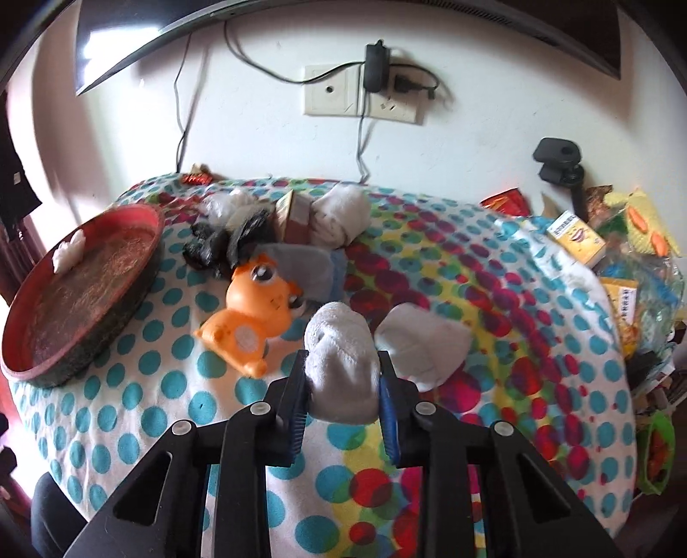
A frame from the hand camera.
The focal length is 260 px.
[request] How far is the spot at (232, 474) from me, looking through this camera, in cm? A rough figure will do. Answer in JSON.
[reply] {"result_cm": 5}
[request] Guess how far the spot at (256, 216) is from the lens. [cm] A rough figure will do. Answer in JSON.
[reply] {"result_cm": 21}
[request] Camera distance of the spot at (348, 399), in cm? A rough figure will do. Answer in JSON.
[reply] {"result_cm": 10}
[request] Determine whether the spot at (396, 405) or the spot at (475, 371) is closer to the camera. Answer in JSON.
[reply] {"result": "spot at (396, 405)"}
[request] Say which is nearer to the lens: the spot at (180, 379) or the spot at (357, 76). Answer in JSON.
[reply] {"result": "spot at (180, 379)"}
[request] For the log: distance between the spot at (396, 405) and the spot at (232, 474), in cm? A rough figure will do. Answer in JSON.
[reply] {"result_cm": 5}
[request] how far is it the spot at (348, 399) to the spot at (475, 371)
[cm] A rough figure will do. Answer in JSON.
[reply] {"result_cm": 13}
